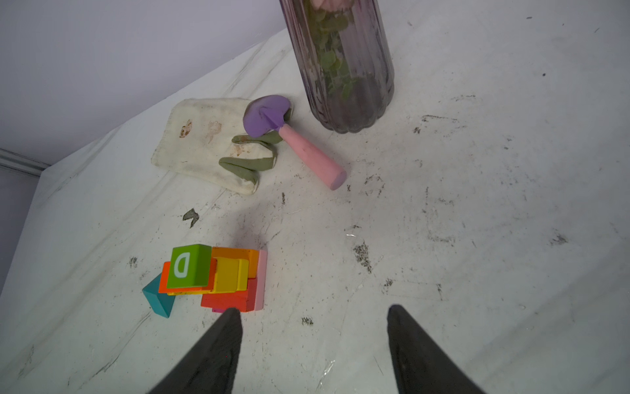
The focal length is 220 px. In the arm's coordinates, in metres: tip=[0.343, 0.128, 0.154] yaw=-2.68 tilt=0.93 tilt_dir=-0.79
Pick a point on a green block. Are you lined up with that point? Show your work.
Green block: pixel (189, 273)
Where the gripper would land if lowered straight down: (365, 301)
Error right in the image ~ -0.115 m
Error up in the image ~ 0.022 m
Image right, in the arm's axes = (cos(yaw), sin(yaw)) = (cos(-2.68), sin(-2.68)) = (-0.895, -0.445)
Image up, in the arm's axes = (-sin(yaw), cos(yaw)) = (0.445, -0.895)
Move = error right * image right + error up * image up = -0.115 * (-0.895, -0.445) + 0.022 * (0.445, -0.895) = (0.113, 0.031) m
Goal = tip + move = (0.343, 0.128) + (0.113, 0.031) = (0.456, 0.159) m
Length of the move = sqrt(0.113**2 + 0.031**2) = 0.117 m
Lined up (within 0.02 m)? 0.117 >= 0.02, so no
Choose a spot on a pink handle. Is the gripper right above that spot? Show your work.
Pink handle: pixel (320, 163)
Where the gripper would land if lowered straight down: (365, 301)
Error right in the image ~ -0.032 m
Error up in the image ~ 0.132 m
Image right, in the arm's axes = (cos(yaw), sin(yaw)) = (cos(-2.68), sin(-2.68)) = (-0.895, -0.445)
Image up, in the arm's axes = (-sin(yaw), cos(yaw)) = (0.445, -0.895)
Move = error right * image right + error up * image up = -0.032 * (-0.895, -0.445) + 0.132 * (0.445, -0.895) = (0.087, -0.104) m
Goal = tip + move = (0.343, 0.128) + (0.087, -0.104) = (0.430, 0.024) m
Length of the move = sqrt(0.087**2 + (-0.104)**2) = 0.136 m
Lined up (within 0.02 m)? 0.136 >= 0.02, so no
